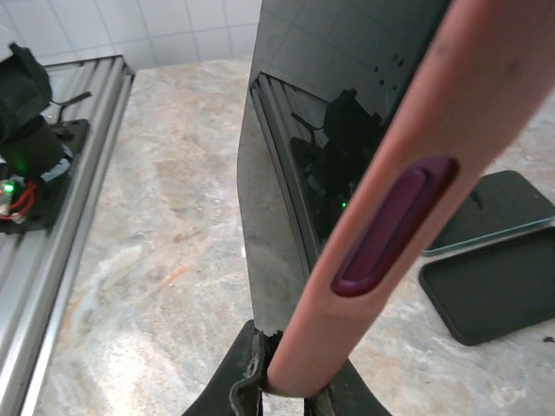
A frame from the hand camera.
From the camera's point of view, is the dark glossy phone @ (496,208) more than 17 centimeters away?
Yes
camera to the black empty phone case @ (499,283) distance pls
30.7 centimeters
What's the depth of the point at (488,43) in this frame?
3.4 centimeters
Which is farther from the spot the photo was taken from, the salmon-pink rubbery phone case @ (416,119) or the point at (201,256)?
The point at (201,256)
